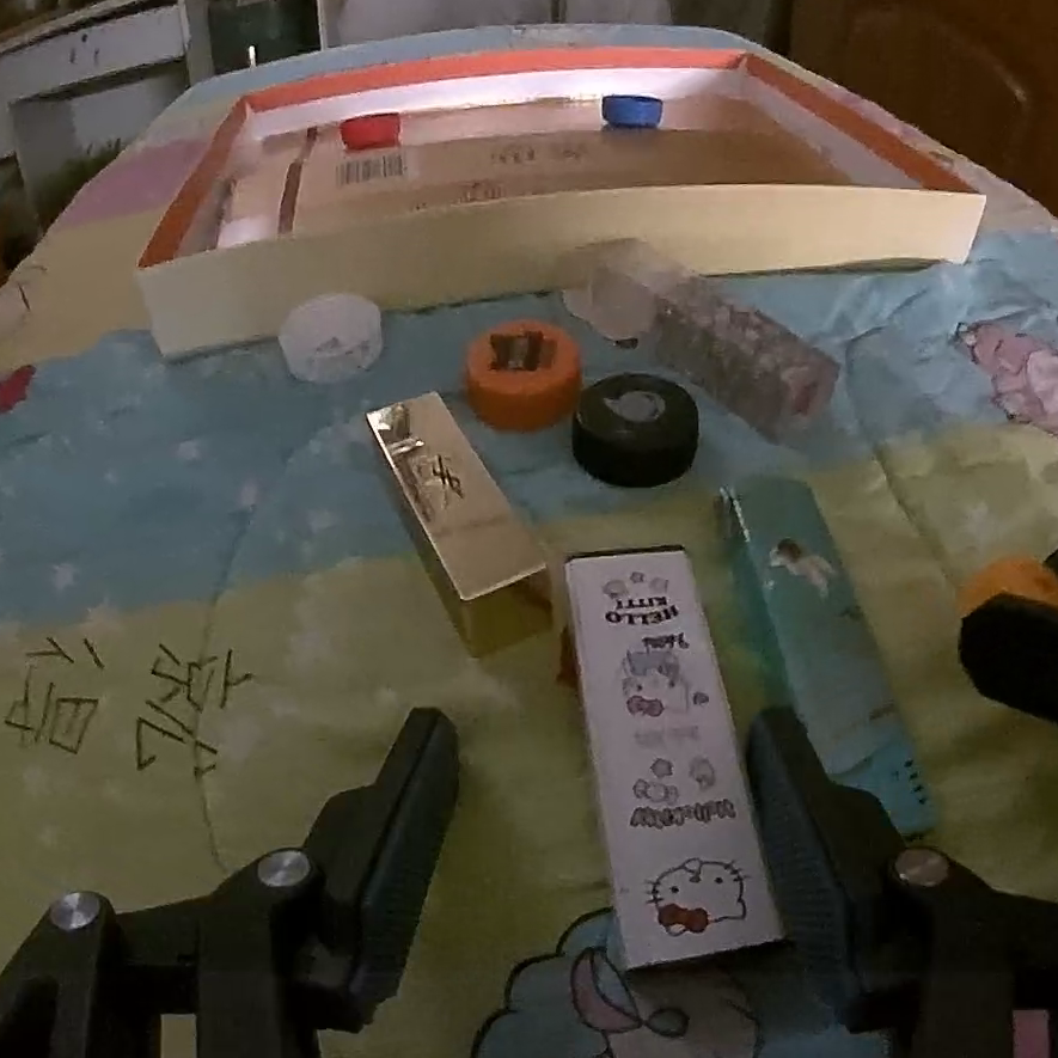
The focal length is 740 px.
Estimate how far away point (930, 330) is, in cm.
22.0
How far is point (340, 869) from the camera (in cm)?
7.7
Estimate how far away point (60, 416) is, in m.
0.179
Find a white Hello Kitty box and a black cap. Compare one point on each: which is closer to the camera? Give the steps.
White Hello Kitty box: at (671, 759), depth ≈ 11.4 cm
Black cap: at (635, 427), depth ≈ 16.4 cm
Comparison: 11.4 < 16.4
Closer to the camera: white Hello Kitty box
